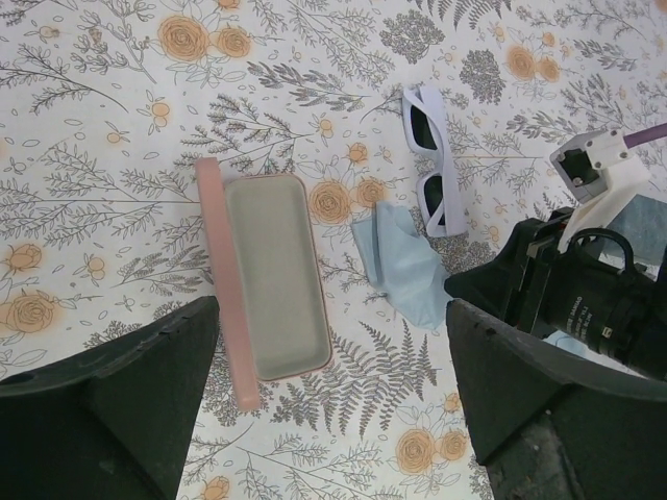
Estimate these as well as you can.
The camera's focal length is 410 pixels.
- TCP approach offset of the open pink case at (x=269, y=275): 12 cm.
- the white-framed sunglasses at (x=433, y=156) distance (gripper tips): 29 cm.
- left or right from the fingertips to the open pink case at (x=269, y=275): Left.
